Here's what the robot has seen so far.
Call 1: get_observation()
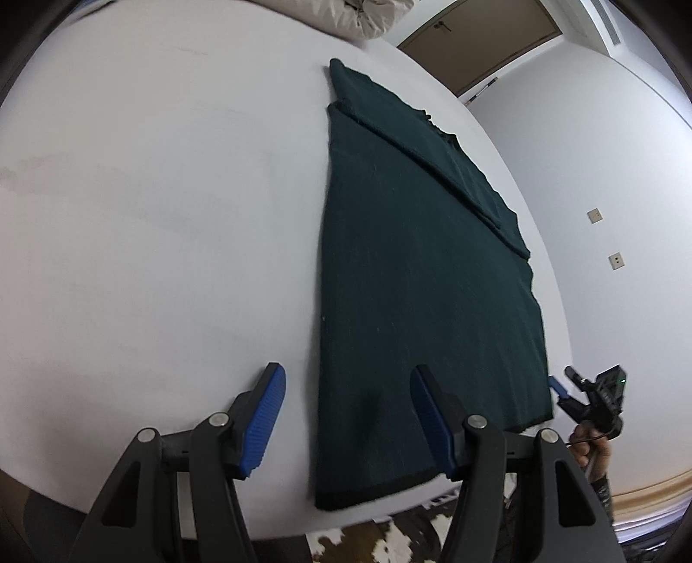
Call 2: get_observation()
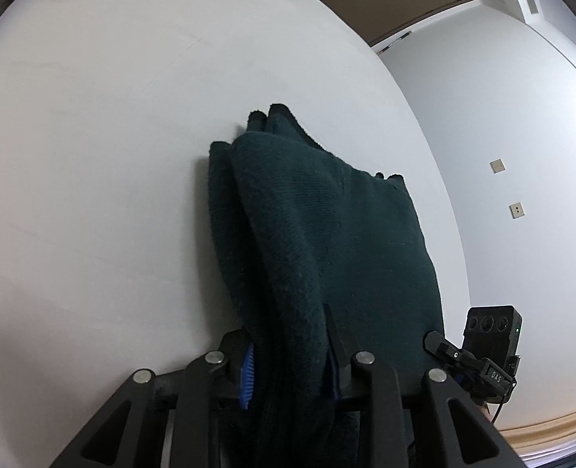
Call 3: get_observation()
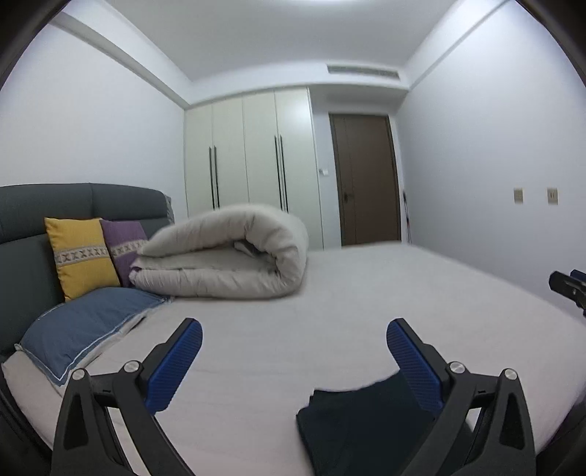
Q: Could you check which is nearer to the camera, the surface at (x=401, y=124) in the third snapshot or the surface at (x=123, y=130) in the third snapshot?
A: The surface at (x=123, y=130) in the third snapshot
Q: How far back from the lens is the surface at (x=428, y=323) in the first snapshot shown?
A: Approx. 196 millimeters
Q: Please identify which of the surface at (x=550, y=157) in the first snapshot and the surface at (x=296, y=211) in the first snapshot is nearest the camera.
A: The surface at (x=296, y=211) in the first snapshot
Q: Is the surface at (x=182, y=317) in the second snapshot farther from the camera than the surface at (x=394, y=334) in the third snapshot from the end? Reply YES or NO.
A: NO
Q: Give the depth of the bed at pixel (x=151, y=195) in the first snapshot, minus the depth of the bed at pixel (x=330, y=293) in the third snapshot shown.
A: -773 millimeters
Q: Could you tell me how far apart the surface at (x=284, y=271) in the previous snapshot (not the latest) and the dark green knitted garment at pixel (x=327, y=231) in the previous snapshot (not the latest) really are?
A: Approx. 50 millimeters
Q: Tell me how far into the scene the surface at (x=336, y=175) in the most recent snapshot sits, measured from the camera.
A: Approx. 3075 millimeters
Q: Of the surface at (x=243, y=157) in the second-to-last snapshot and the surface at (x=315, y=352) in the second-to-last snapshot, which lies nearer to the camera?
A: The surface at (x=315, y=352) in the second-to-last snapshot
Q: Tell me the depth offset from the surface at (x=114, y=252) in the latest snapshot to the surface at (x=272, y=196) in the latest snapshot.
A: Approx. 1806 millimeters
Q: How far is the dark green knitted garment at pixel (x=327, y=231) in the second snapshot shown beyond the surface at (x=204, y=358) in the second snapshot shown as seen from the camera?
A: Approx. 60 millimeters
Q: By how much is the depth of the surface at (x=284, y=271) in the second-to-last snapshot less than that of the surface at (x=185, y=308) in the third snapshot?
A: 755 millimeters
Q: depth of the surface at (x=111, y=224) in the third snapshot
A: Approx. 1002 millimeters
